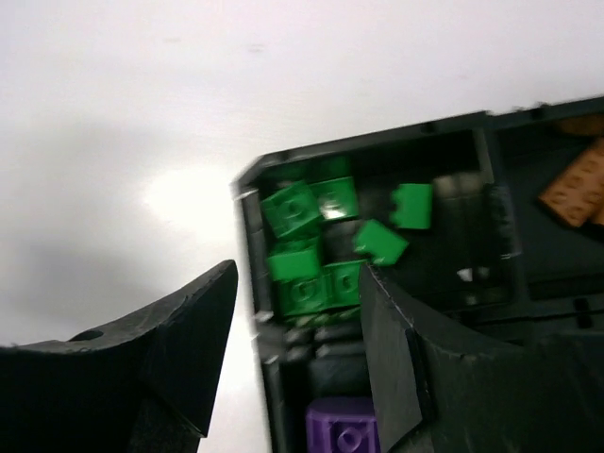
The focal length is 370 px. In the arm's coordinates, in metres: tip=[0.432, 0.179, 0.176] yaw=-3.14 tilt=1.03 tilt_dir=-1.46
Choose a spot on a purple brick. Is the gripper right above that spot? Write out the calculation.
Purple brick: at (341, 424)
Where the gripper would land: (334, 274)
Gap right in the image: about 0.005 m
Gap up in the image: about -0.101 m
Image right, in the arm's axes = (cos(yaw), sin(yaw)) = (cos(-3.14), sin(-3.14)) = (-1.000, -0.002)
Image up, in the arm's axes = (-sin(yaw), cos(yaw)) = (0.002, -1.000)
Move = gap right * image right + gap up * image up = 0.005 * (-1.000, -0.002) + (-0.101) * (0.002, -1.000) = (-0.005, 0.101) m
New position = tip + move = (0.432, 0.179) + (-0.005, 0.101) = (0.427, 0.280) m
Distance to move = sqrt((-0.005)^2 + 0.101^2) = 0.101 m
Lined up (within 0.02 m)? 0.101 >= 0.02, so no
